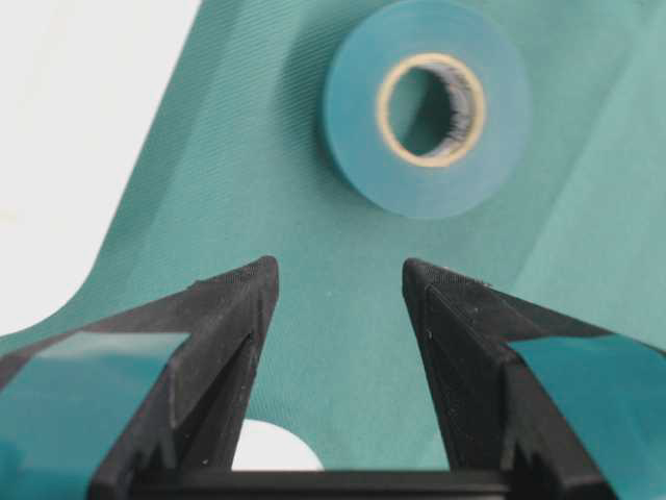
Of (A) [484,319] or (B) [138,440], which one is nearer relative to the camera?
(B) [138,440]

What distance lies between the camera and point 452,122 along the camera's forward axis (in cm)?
24.1

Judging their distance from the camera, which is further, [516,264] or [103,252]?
[516,264]

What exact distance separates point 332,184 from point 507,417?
15.9cm

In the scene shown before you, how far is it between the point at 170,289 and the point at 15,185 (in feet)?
0.196

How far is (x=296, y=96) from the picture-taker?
229 millimetres

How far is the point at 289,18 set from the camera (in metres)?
0.224

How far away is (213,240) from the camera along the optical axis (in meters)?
0.229

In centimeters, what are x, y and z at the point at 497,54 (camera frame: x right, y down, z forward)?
(6.0, -6.5, 22.5)

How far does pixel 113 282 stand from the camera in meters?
0.224

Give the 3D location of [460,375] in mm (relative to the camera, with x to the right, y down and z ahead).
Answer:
(22, 21, 107)

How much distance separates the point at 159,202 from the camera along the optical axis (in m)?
0.223

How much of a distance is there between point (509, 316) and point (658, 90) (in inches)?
7.65

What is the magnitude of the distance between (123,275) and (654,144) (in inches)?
8.21

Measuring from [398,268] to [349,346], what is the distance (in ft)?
0.112

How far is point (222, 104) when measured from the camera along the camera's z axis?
22.3 cm

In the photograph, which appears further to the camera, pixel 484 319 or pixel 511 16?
pixel 511 16

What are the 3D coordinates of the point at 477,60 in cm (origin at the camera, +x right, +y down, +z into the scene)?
(5.2, -6.2, 22.3)

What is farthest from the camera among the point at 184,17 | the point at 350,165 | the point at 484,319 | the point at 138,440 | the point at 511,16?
the point at 511,16

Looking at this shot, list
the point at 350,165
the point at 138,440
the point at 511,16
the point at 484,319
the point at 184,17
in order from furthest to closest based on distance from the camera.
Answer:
the point at 511,16, the point at 350,165, the point at 184,17, the point at 484,319, the point at 138,440

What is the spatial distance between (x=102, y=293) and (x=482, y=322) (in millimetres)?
154

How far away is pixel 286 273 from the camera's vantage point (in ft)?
0.777

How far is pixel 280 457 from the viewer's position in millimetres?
228
